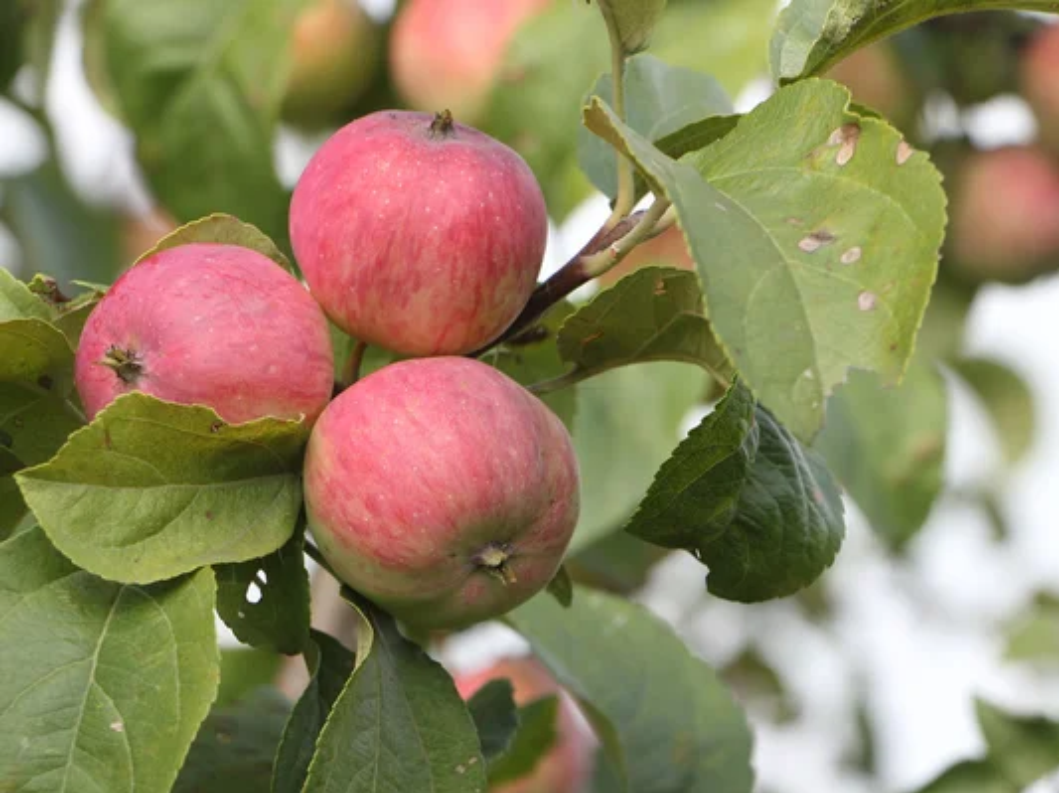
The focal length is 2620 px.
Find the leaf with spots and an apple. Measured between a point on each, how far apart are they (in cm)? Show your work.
Leaf with spots: pixel (803, 243), depth ≈ 60.9 cm
Apple: pixel (442, 491), depth ≈ 63.9 cm
Difference across the image ≈ 10.4 cm
Depth difference = 63.9 − 60.9 = 3.0 cm
Straight-line distance = √(difference across the image² + depth difference²) = √(10.4² + 3.0²) = 10.8 cm
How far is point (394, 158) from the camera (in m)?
0.662
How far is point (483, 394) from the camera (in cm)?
64.6
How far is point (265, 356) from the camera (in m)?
0.642
